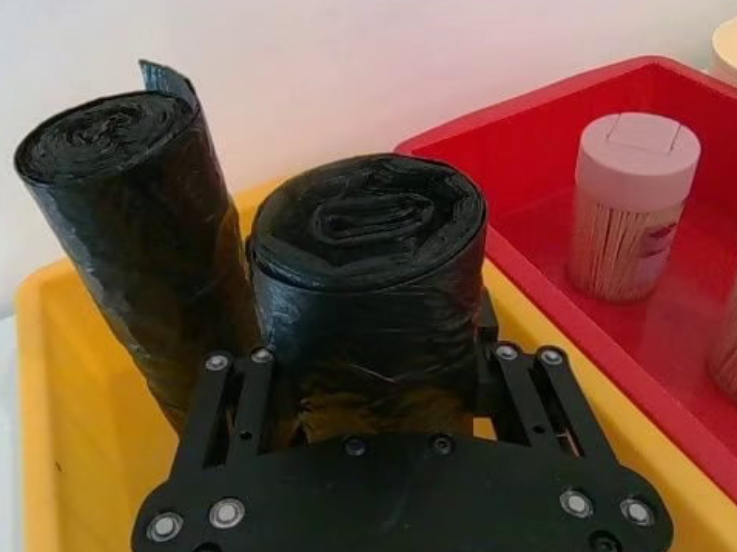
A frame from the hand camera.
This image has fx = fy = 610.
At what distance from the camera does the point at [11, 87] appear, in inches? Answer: roughly 11.6 inches
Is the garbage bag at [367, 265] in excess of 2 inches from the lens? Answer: yes
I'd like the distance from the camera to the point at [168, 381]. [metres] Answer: roughly 0.190 metres
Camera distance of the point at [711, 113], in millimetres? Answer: roughly 314 millimetres
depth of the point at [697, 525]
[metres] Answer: roughly 0.157 metres
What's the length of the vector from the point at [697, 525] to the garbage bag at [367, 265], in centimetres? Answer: roughly 11.1 centimetres
